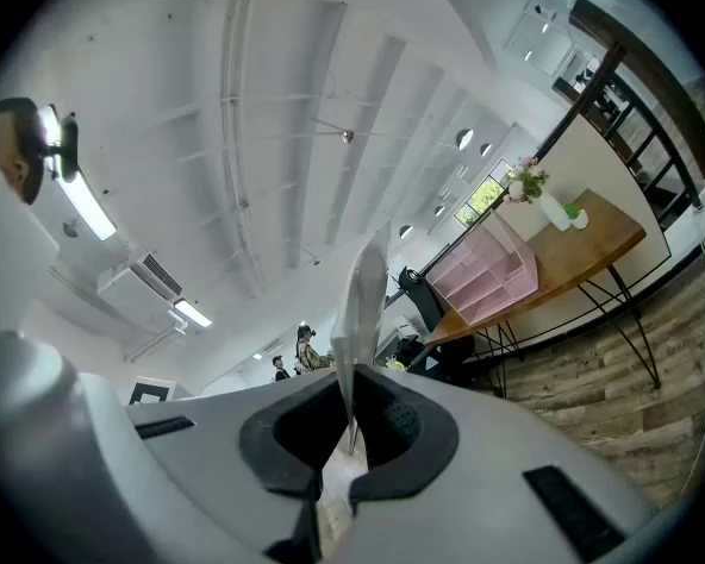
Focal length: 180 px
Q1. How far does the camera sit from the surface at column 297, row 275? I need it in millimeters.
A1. 5263

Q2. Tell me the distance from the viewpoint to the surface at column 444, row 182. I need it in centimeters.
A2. 559.3

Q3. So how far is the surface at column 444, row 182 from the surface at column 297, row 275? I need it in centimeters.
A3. 608.3

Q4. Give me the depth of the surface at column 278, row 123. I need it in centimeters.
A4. 185.9

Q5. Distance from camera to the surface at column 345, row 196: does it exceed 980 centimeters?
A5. No.

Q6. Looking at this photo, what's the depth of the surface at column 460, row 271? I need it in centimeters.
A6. 64.4

